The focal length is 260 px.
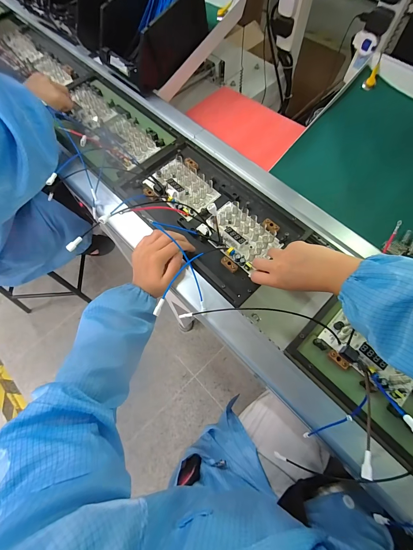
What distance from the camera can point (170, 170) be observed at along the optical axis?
20.75 inches

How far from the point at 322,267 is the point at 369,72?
0.466 m

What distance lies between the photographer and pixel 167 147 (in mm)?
549

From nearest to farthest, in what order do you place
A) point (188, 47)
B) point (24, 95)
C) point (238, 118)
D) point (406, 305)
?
point (406, 305), point (24, 95), point (188, 47), point (238, 118)

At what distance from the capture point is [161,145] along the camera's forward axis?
1.851ft

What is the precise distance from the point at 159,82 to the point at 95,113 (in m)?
0.171

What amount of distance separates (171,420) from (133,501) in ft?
2.951

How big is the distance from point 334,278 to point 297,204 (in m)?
0.216

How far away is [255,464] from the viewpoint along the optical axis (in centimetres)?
46.9

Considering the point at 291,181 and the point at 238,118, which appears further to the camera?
the point at 238,118

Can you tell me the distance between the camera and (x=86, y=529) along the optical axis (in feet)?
0.613

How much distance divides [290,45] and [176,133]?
481 millimetres

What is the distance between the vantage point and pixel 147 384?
110.8 cm

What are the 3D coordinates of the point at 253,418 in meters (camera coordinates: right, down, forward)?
(0.097, 0.293, 0.524)

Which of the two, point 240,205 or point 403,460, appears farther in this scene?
point 240,205

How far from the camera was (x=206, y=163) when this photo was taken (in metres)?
0.541

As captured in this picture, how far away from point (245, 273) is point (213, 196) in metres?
0.173

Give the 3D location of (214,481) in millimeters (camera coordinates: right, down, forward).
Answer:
(15, 379, 471)

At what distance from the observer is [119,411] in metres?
1.066

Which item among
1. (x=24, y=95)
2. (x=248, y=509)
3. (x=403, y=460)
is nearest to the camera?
(x=248, y=509)

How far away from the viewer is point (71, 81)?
65.7cm

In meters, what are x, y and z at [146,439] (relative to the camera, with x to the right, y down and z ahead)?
(-0.241, 0.658, 1.028)

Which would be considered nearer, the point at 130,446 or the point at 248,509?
the point at 248,509
